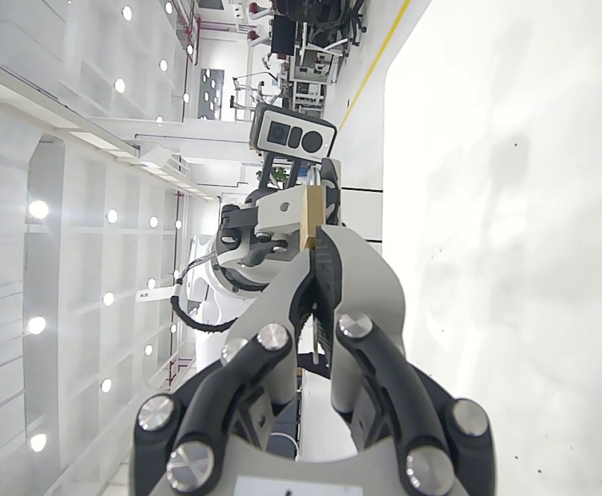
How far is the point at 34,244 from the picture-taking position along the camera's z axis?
3631 millimetres

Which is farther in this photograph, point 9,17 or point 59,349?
point 59,349

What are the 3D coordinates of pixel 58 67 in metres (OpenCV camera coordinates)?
(-2.782, -2.087, 3.515)

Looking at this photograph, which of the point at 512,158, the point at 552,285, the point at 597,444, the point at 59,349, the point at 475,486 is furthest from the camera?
the point at 59,349

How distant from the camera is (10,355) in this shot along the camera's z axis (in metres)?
3.27

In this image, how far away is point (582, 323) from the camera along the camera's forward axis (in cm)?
20.5

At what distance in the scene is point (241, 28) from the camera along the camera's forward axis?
635.6 cm

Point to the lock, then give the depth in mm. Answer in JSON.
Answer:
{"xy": [308, 213], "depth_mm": 140}

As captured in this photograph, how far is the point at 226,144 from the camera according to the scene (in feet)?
16.76

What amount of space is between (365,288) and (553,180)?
222 mm

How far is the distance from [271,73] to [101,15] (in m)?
3.00

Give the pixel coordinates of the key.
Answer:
(316, 350)

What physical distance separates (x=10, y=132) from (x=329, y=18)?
12.726ft

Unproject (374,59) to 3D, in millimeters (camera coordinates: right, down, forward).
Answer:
(806, -2026, 3390)

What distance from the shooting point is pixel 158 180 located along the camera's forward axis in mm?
6257

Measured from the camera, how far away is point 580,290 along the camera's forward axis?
0.21 metres

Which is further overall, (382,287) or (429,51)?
(429,51)

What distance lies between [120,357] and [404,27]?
19.432ft

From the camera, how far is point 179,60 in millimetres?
6366
